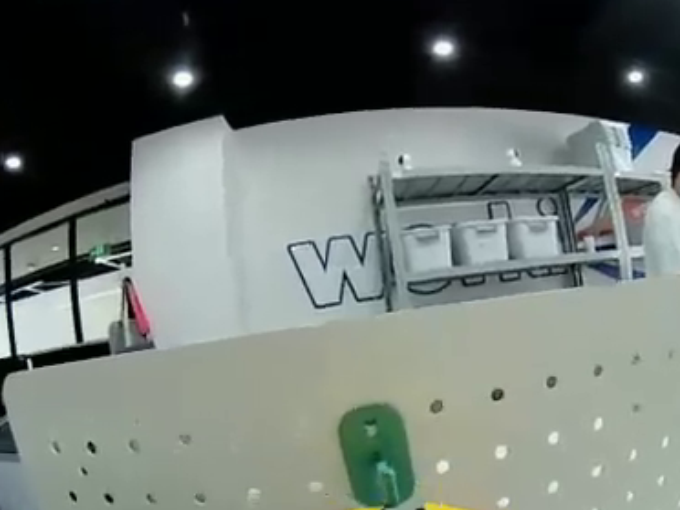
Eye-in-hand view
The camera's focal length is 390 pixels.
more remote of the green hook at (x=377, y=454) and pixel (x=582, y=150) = Pixel (x=582, y=150)
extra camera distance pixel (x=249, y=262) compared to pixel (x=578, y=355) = 244 centimetres
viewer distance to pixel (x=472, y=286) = 257 centimetres
